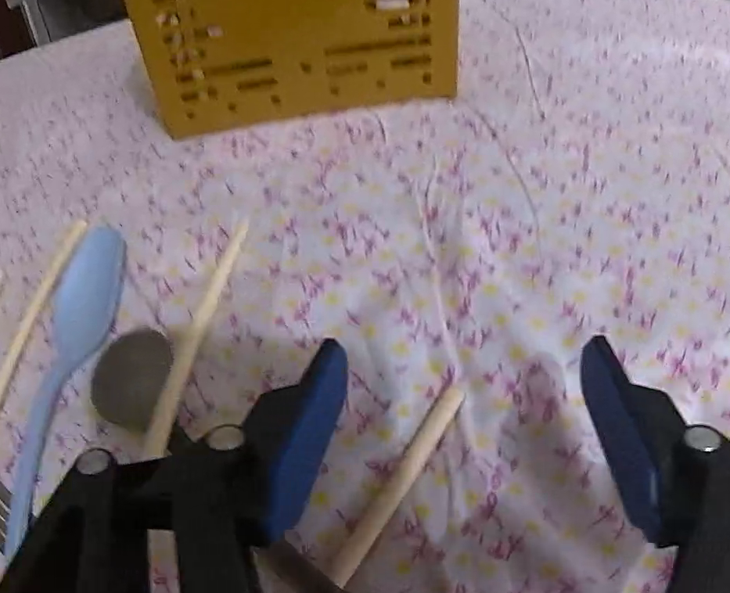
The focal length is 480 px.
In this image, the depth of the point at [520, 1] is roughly 28 cm.
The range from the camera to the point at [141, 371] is 15 cm.
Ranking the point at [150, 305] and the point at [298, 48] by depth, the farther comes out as the point at [298, 48].
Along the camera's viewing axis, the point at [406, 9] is 18 cm out.
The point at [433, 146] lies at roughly 20 cm from the camera.
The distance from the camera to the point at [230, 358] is 15 cm.
